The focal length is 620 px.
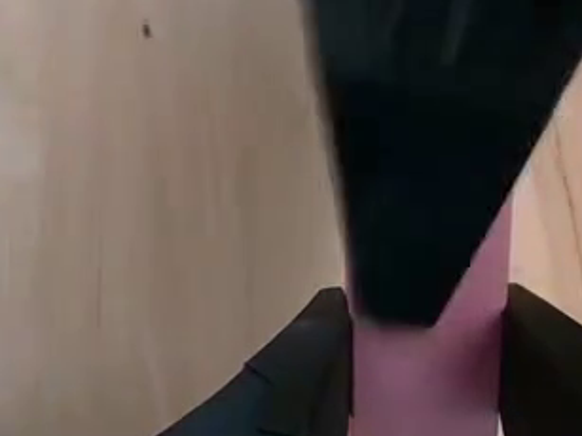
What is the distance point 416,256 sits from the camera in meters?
0.080

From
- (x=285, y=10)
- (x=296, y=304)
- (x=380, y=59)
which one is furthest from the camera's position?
(x=285, y=10)

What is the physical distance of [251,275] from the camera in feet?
0.515

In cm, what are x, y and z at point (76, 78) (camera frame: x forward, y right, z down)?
(14.5, -4.8, -3.2)

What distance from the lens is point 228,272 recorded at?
154 mm

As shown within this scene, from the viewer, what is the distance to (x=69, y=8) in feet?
0.487

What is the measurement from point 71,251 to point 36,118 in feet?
0.097

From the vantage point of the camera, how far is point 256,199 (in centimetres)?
16.4

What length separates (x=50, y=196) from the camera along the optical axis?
0.134 metres

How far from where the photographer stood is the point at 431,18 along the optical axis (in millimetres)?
59

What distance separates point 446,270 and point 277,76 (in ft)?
0.371

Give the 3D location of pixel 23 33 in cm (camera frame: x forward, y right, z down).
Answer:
(14.1, -5.8, -4.0)

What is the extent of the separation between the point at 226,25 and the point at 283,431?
13.6 centimetres

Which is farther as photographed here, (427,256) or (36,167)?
(36,167)

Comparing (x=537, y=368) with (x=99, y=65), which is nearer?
(x=537, y=368)

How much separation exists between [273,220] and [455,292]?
0.273 ft

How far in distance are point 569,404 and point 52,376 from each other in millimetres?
99

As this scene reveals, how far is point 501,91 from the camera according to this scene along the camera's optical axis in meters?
0.063

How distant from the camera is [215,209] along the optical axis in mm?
156

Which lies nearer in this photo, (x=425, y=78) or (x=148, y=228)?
(x=425, y=78)

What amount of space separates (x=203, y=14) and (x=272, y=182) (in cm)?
4.9

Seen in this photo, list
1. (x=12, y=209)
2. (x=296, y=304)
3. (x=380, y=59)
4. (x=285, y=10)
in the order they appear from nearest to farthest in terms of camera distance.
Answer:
(x=380, y=59) < (x=12, y=209) < (x=296, y=304) < (x=285, y=10)

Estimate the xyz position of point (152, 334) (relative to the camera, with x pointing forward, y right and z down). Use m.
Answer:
(0.139, -0.030, 0.026)
